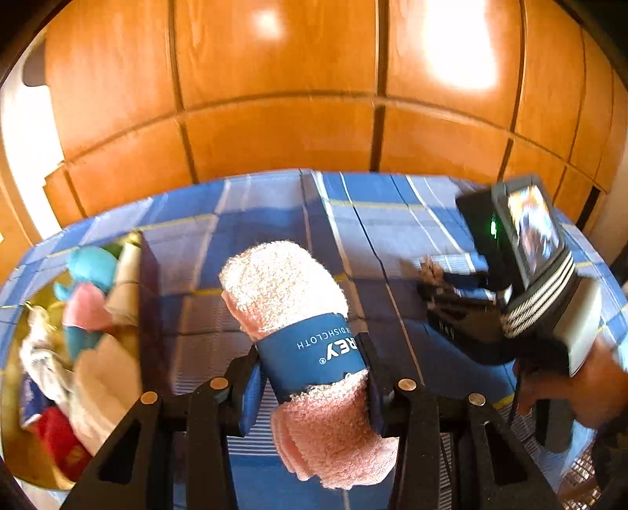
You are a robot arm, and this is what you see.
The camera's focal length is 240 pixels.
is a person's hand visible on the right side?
Yes, a hand is visible at the right edge.
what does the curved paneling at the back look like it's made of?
It looks like glossy varnished wood.
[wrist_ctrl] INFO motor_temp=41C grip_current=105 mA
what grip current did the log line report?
105 mA
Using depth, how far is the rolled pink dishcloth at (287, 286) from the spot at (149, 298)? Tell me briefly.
Somewhere around 16.6 centimeters.
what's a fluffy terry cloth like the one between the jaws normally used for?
Wiping or drying things
